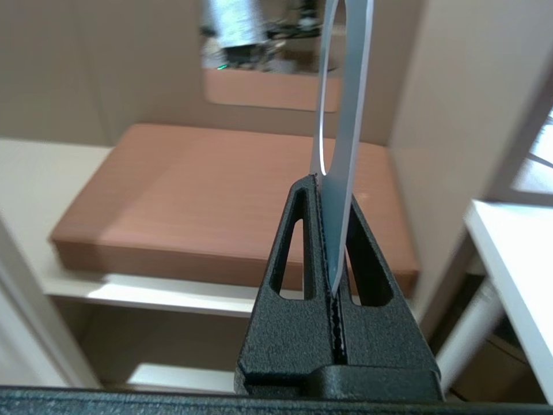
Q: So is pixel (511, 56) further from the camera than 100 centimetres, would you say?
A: No
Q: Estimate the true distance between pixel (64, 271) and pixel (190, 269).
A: 25.2 centimetres
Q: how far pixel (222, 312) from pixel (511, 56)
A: 58.5 centimetres
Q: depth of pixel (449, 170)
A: 57.6 centimetres
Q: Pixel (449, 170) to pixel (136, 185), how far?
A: 59.7 centimetres
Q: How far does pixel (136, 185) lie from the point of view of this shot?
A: 77.8 centimetres
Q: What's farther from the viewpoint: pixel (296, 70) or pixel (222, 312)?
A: Pixel (296, 70)
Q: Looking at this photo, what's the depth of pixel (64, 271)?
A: 72.1 centimetres
